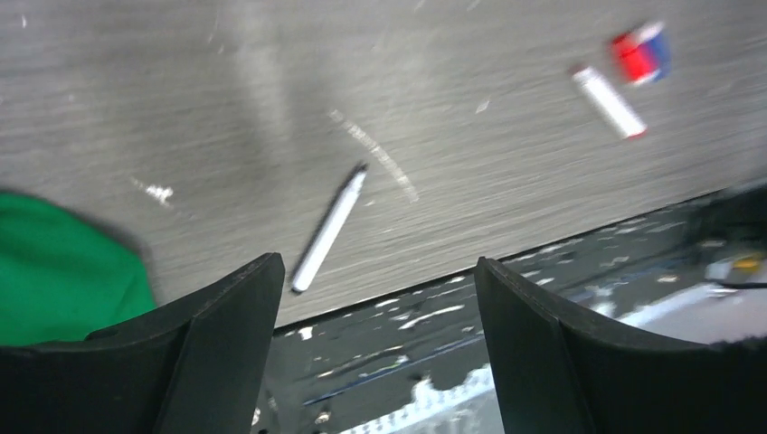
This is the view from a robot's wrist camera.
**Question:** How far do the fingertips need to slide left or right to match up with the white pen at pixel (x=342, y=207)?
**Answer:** left 21 millimetres

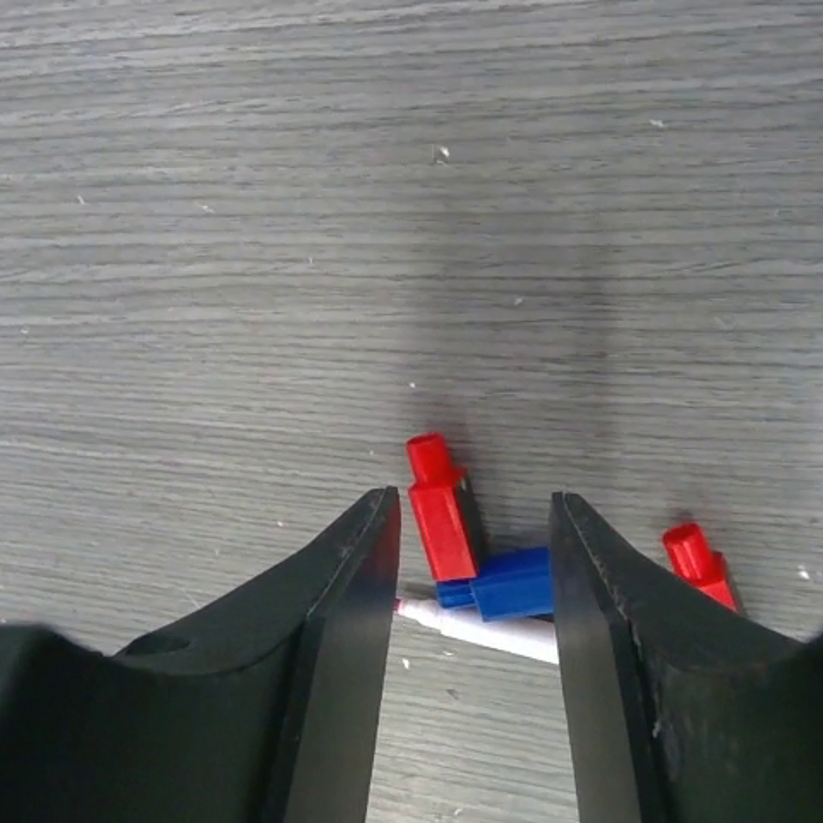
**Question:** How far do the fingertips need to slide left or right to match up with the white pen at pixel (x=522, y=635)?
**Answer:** right 12 millimetres

